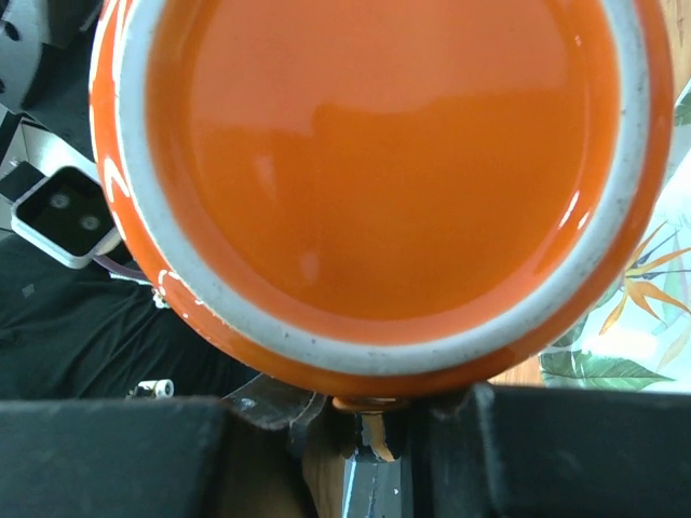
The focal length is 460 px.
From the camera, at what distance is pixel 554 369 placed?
0.906 feet

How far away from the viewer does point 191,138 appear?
0.074 metres

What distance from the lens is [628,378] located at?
0.237 metres

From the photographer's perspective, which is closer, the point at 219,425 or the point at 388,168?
the point at 219,425

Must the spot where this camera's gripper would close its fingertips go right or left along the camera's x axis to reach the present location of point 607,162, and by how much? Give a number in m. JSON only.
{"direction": "right", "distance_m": 0.038}

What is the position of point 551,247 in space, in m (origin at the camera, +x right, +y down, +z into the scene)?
(0.034, -0.002, 0.074)

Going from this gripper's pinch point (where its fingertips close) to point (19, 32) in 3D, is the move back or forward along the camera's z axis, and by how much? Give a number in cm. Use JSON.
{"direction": "forward", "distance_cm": 5.2}

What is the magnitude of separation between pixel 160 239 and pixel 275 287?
0.060 ft

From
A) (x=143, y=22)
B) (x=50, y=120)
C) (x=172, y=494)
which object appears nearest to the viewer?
(x=172, y=494)

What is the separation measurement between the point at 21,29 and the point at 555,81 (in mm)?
219

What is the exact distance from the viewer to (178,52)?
7.2cm

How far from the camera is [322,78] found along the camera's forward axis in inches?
2.97

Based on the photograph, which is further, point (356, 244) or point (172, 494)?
point (356, 244)

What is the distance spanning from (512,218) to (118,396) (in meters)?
0.947

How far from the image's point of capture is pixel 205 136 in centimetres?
7.5

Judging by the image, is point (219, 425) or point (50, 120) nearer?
point (219, 425)

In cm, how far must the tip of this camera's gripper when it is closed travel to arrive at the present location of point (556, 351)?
18.9

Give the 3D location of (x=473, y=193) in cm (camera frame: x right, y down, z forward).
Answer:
(2.1, -1.1, 7.6)

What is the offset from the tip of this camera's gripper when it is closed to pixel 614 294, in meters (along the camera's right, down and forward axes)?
(0.153, 0.003, 0.110)

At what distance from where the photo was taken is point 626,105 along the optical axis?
2.70 inches

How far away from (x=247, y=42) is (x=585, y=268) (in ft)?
0.210

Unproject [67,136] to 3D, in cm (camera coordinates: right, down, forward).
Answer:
(-13.9, -6.1, 23.8)

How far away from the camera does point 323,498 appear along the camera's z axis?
0.070 m

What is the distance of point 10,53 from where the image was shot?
8.20 inches

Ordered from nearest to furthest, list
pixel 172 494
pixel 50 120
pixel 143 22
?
1. pixel 172 494
2. pixel 143 22
3. pixel 50 120

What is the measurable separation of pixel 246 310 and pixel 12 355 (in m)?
1.083
